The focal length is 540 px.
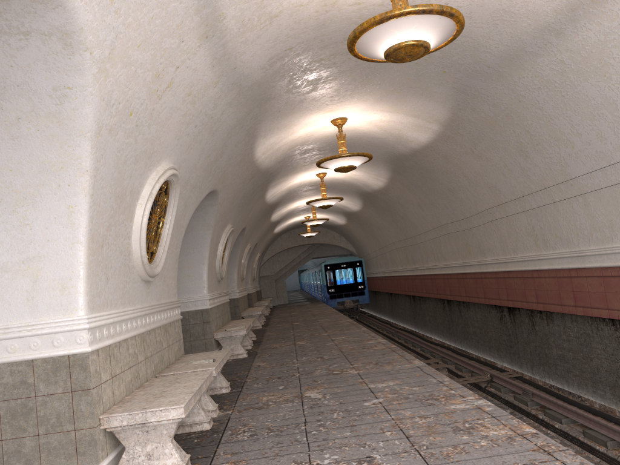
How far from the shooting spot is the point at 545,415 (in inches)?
295

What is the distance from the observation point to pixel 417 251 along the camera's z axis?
16.4 m

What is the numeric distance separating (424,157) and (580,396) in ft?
16.9

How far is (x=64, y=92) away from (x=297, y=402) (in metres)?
3.86

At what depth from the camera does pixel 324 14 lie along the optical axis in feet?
18.0

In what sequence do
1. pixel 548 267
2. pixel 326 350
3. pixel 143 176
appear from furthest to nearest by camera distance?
pixel 326 350, pixel 548 267, pixel 143 176

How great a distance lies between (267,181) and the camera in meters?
12.2

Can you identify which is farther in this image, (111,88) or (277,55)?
(277,55)

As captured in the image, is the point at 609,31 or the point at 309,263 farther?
the point at 309,263

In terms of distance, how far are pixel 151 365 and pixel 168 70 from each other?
2897 mm

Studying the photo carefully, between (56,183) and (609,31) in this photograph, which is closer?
(56,183)

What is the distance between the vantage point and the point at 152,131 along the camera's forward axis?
4676 millimetres

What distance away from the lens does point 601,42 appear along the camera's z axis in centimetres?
519

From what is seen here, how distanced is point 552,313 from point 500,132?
3134mm

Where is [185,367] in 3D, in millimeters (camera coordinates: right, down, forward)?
(-1352, 1464, 5833)

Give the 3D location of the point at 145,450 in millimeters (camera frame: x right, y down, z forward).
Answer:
(-1195, 1586, 3903)

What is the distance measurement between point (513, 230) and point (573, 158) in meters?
2.70

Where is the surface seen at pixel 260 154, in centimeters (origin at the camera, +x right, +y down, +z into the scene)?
(-88, -137, 945)

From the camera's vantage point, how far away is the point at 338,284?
26403 mm

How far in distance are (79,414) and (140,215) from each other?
187cm

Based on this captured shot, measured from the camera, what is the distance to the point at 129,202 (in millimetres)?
4738

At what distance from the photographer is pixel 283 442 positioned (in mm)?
4363

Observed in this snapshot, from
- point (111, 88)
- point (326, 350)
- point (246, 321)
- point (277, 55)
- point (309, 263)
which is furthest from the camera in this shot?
point (309, 263)
